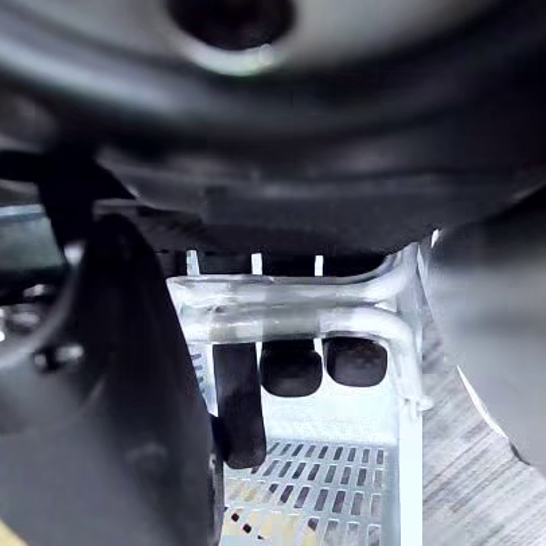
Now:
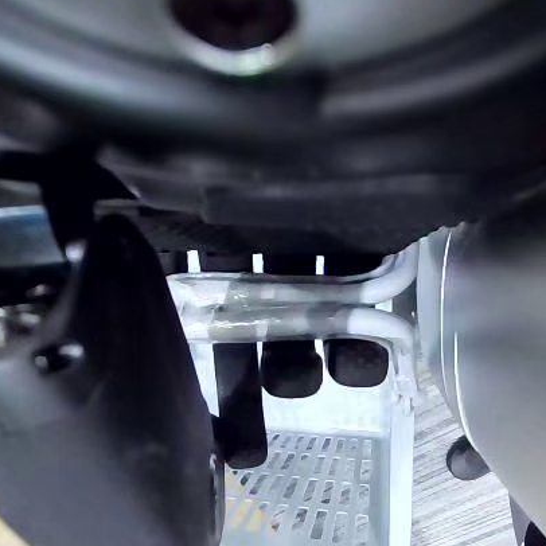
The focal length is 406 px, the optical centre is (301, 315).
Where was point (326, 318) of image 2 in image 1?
moved
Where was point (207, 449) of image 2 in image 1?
on the gripper
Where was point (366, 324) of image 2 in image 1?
moved
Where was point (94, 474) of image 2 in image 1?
on the gripper
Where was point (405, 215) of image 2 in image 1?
on the gripper
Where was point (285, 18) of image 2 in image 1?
on the gripper
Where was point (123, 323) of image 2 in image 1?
on the gripper
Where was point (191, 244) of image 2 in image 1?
on the gripper
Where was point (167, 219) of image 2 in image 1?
on the gripper
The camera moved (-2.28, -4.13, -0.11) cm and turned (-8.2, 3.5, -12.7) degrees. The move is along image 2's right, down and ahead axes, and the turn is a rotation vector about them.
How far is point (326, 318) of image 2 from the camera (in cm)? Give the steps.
In image 1: it moved, so can't triangulate
Estimated depth ~ 9.8 cm
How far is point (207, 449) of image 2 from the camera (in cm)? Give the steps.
In image 1: it moves with the camera, so can't triangulate
Estimated depth ~ 8.7 cm
